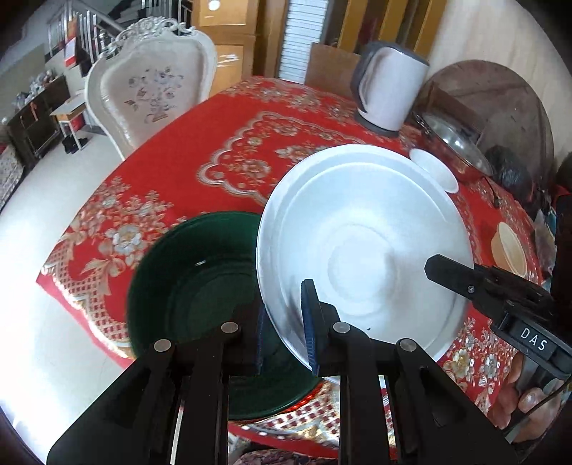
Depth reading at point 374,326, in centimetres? Point 374,326 sits about 13.9 cm away.
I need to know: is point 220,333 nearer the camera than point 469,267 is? yes
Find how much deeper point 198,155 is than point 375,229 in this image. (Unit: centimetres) Point 198,155 sits 18.9 cm further back.
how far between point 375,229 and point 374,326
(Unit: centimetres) About 7.5 cm apart.
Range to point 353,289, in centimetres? I'd say 15.1 cm.
